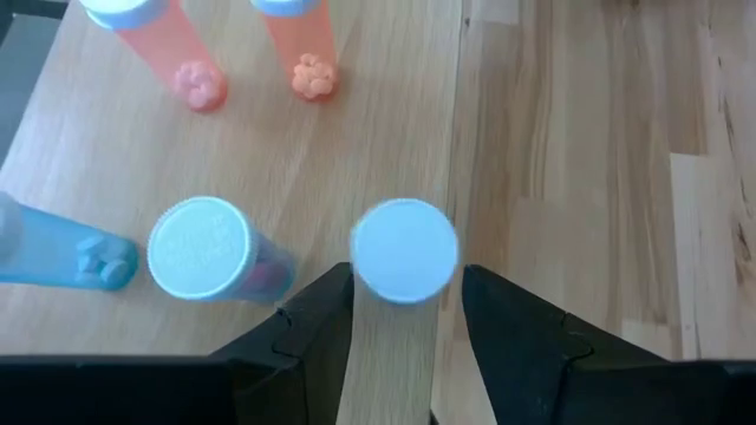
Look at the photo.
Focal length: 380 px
Query: If this image were a map with north pointing up, which of the cap @ (405, 249) or the bottle @ (150, 24) would lie further north?
(A) the cap
(B) the bottle
Result: (B)
Query: From the camera's view, is it untrue that the bottle @ (150, 24) is not to the left of the cap @ (405, 249)?
(A) yes
(B) no
Result: (A)
Query: Using the usual image convention with the origin at the top-left corner, which has a smaller row index: the cap @ (405, 249) or the bottle @ (150, 24)?
(A) the cap
(B) the bottle
Result: (B)
Query: Sweeping the bottle @ (150, 24) closer to the cap @ (405, 249): fingers go on which side of the bottle @ (150, 24), right or left, in the camera view?
(A) left
(B) right
Result: (A)
